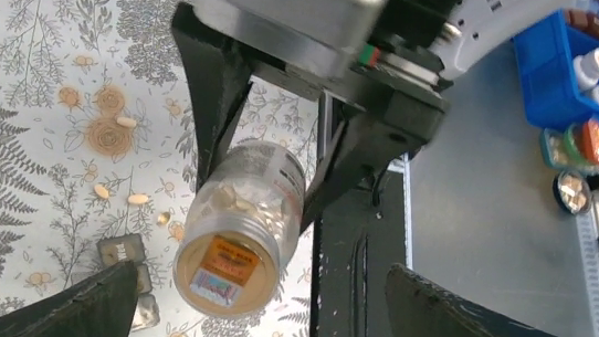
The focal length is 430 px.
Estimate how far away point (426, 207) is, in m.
0.568
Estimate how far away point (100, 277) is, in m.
0.123
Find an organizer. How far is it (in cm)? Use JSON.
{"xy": [547, 46], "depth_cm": 67.9}
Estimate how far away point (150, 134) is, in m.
0.452
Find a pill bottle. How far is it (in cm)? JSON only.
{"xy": [243, 219], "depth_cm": 16.2}
